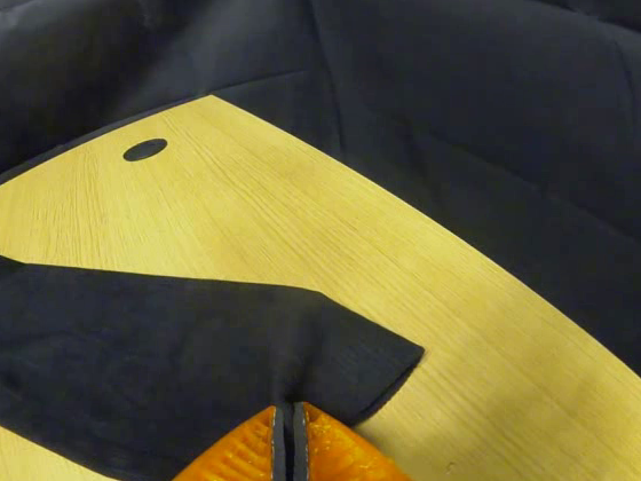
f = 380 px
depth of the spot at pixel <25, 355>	17.0 cm.
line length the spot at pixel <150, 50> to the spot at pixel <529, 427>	80.1 cm.
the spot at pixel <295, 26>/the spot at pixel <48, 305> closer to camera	The spot at pixel <48, 305>.
